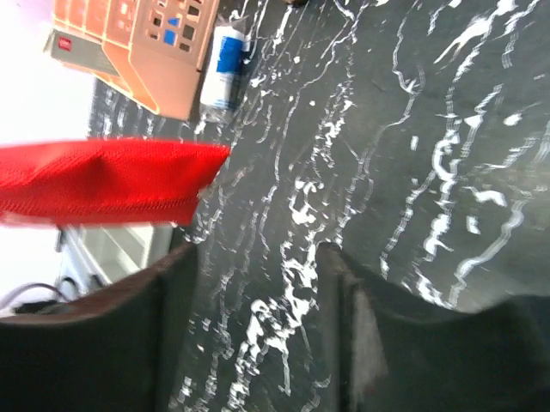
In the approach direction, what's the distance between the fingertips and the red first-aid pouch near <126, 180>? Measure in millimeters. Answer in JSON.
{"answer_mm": 7}
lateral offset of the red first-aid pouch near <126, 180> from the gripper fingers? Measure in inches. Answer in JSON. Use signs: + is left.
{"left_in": 1.9}
